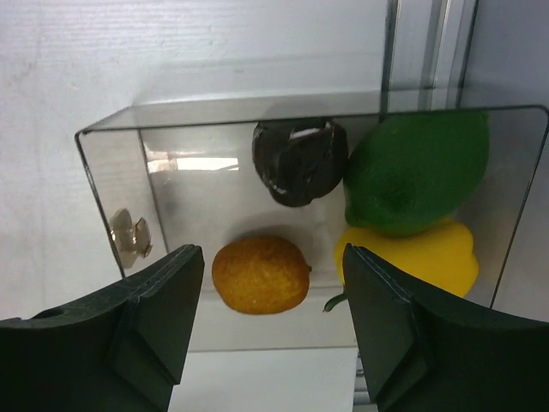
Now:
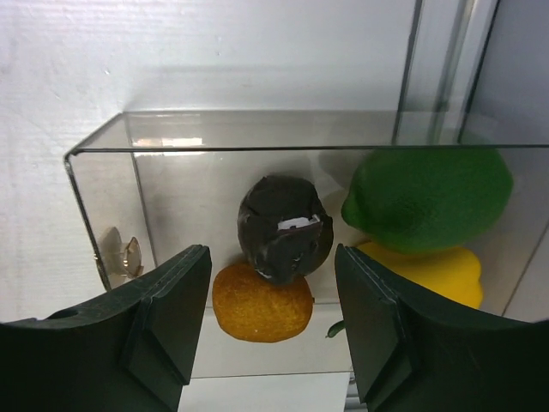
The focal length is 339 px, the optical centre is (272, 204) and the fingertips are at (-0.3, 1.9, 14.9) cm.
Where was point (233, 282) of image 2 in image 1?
[227, 257]
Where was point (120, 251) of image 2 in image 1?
[130, 229]
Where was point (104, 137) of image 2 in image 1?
[113, 122]
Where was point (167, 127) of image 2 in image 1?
[172, 112]
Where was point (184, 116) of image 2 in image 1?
[187, 104]
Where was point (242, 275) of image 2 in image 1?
[236, 250]
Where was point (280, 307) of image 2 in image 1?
[272, 275]
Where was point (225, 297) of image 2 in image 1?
[221, 272]
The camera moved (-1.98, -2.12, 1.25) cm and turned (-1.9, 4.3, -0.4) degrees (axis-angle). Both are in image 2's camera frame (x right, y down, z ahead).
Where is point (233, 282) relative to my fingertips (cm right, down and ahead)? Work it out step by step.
Match in image 1: (227, 257)
Lens distortion: small
With the camera's turn undone = (227, 257) rotated by (1.9, -4.3, 0.4) degrees = (201, 246)
Parallax in y = 246 - 282 = -36 px
Pixels from centre = 246 - 204 = 42 px
Depth = (focal length × move down - pixels from centre × move ahead) / parallax = (339 × (-2.12) - 42 × 1.25) / (-36) = (-718.68 - 52.5) / (-36) = -771.18 / (-36) = 21.4 cm
Right of the camera = (x - centre x) × depth / focal length = (233 - 272) × 21.4 / 339 = -2.5 cm
Down from the camera = (y - centre y) × depth / focal length = (282 - 204) × 21.4 / 339 = 4.9 cm
From the fingertips = (right, down, depth) - fingertips = (-2.5, 4.9, 21.4) - (-0.3, 1.9, 14.9) = (-2.2, 3.0, 6.5) cm
Between the fingers? no
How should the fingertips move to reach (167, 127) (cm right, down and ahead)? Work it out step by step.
Match in image 1: (172, 112)
Lens distortion: small
With the camera's turn undone = (172, 112) rotated by (1.9, -4.3, 0.4) degrees = (143, 96)
Parallax in y = 96 - 127 = -31 px
Pixels from centre = 96 - 204 = -108 px
Depth = (focal length × move down - pixels from centre × move ahead) / parallax = (339 × (-2.12) - (-108) × 1.25) / (-31) = (-718.68 - (-135)) / (-31) = -583.68 / (-31) = 18.8 cm
Right of the camera = (x - centre x) × depth / focal length = (167 - 272) × 18.8 / 339 = -5.8 cm
Down from the camera = (y - centre y) × depth / focal length = (127 - 204) × 18.8 / 339 = -4.3 cm
From the fingertips = (right, down, depth) - fingertips = (-5.8, -4.3, 18.8) - (-0.3, 1.9, 14.9) = (-5.5, -6.2, 3.9) cm
Between the fingers? no
